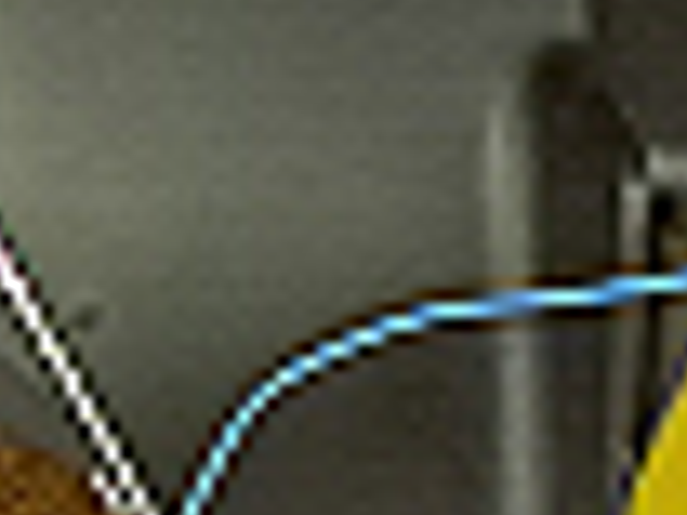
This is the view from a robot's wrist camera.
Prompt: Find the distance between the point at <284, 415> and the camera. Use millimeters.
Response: 437mm

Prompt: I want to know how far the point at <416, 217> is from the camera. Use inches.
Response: 17.5in

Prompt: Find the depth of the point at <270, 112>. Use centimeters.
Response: 43.3cm

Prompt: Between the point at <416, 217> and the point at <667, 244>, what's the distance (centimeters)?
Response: 9.4cm

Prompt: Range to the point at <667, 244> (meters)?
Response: 0.399m

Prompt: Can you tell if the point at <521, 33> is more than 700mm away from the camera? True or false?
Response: false

